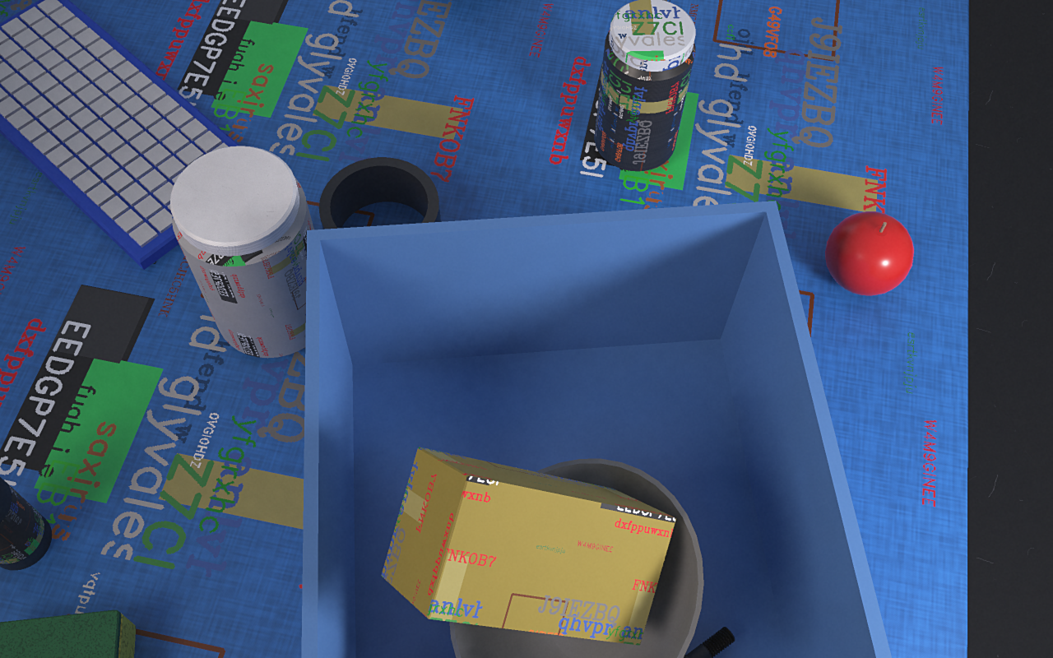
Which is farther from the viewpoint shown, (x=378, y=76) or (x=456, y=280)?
(x=378, y=76)

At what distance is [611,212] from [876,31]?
46.6 centimetres

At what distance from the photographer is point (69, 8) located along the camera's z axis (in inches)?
38.61

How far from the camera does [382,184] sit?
2.874 ft

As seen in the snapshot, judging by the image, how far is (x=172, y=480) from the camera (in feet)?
2.528

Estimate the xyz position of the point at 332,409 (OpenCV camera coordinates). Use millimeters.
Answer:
(-122, 51, 677)

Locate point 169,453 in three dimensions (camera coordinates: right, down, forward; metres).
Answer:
(-0.259, 0.091, 0.781)

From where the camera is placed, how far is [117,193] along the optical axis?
878 mm

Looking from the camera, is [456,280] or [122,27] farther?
[122,27]

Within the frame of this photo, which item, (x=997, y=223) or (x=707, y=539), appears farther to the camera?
(x=997, y=223)

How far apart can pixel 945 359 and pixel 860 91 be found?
274 mm

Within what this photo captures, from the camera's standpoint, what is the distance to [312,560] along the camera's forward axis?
570mm

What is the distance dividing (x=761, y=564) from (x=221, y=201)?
0.441m

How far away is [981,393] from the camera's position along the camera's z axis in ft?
5.039

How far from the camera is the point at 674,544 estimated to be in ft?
2.014

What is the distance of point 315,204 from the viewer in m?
0.894

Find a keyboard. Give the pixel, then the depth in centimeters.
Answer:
(99, 123), 91.0 centimeters

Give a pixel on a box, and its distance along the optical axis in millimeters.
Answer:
[526,550], 542 millimeters

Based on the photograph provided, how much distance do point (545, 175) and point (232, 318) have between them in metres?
0.296
